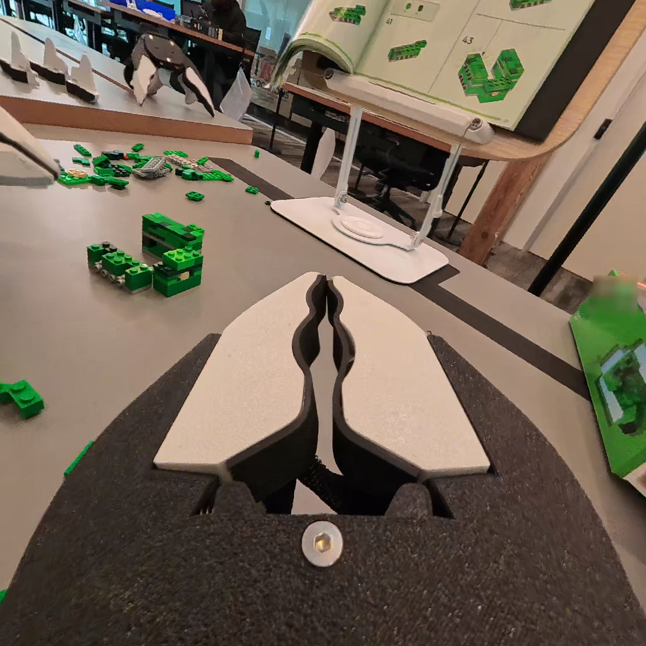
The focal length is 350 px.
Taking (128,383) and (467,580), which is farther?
(128,383)

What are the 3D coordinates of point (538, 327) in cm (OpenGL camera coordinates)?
(24.7, -0.2, -39.7)

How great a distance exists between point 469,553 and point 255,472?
0.124 ft

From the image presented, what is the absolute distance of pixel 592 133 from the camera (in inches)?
107.61

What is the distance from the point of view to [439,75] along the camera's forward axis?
0.34m

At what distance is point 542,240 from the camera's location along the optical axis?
325.8 centimetres

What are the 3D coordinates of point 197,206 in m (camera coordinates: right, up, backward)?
(-0.147, 0.138, -0.398)

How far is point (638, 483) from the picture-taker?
0.732 ft

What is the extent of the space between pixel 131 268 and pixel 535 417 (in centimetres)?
31.5

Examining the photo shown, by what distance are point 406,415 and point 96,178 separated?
0.43 metres

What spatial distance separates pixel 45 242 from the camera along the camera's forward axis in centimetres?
26.6

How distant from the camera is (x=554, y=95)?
293 mm

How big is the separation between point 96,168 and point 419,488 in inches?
18.88

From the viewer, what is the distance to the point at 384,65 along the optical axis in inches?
14.33

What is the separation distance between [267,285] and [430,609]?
27.9cm

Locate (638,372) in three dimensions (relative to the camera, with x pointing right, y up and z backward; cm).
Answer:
(23.4, -3.5, -25.9)

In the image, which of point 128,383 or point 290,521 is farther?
point 128,383

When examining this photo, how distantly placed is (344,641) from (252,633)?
11mm

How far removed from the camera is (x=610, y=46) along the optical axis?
0.27 meters

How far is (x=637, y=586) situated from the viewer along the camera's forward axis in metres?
0.18
